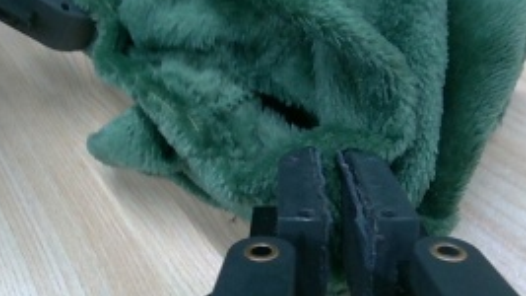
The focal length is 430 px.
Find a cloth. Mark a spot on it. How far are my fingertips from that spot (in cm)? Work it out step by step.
Where the fingertips would meet: at (324, 180), depth ≈ 11.2 cm
Cloth: at (318, 28), depth ≈ 9.6 cm
Forward = object depth - fingertip depth = 9.6 - 11.2 = -1.6 cm
Right of the fingertips ≈ -0.3 cm
Down from the fingertips ≈ -3.5 cm
Straight-line distance = √(forward² + right² + down²) = √((-1.6)² + (-0.3)² + (-3.5)²) = 3.9 cm
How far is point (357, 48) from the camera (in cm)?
9.3
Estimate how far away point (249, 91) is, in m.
0.122
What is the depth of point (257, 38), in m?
0.120
